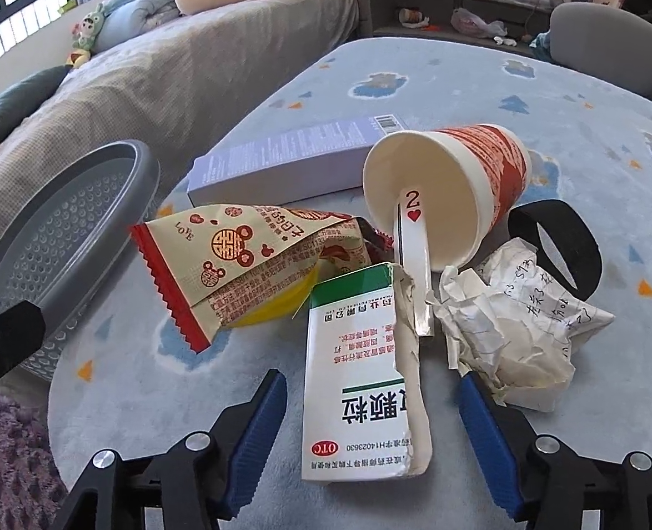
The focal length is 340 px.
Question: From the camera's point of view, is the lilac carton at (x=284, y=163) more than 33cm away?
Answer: no

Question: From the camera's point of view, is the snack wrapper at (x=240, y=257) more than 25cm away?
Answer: no

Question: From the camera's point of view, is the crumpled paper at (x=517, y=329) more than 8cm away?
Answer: yes

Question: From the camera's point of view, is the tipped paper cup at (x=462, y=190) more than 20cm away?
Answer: no

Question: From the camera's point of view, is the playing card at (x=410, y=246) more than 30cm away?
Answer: no

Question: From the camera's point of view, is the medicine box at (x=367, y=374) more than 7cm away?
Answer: yes

